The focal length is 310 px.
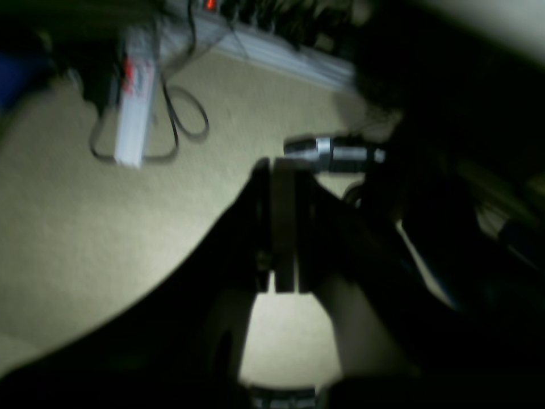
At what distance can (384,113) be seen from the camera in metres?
0.882

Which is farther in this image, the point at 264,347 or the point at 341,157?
the point at 264,347

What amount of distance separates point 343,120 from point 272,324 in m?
0.798

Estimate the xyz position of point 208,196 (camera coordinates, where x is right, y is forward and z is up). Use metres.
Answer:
(-0.197, 0.978, 0.023)

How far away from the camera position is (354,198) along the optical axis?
955 mm

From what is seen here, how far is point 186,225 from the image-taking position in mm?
1019

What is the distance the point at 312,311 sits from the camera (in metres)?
1.188

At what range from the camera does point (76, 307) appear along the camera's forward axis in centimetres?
113.3

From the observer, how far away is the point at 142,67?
0.795m

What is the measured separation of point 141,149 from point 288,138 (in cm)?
41.5

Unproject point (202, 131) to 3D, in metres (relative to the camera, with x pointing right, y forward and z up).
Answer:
(-0.192, 0.885, 0.203)

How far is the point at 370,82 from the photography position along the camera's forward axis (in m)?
0.784

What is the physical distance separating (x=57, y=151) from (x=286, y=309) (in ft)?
2.917

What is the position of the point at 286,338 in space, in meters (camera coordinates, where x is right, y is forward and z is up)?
(0.060, 1.241, -0.535)

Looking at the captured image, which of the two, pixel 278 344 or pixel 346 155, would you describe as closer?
pixel 346 155

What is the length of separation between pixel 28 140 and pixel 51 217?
0.236 meters

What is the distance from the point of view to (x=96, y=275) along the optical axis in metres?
1.081

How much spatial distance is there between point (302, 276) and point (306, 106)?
32.90 inches

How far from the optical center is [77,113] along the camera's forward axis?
0.854 m

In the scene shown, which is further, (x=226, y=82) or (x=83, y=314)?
(x=83, y=314)

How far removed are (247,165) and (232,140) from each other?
0.279 feet
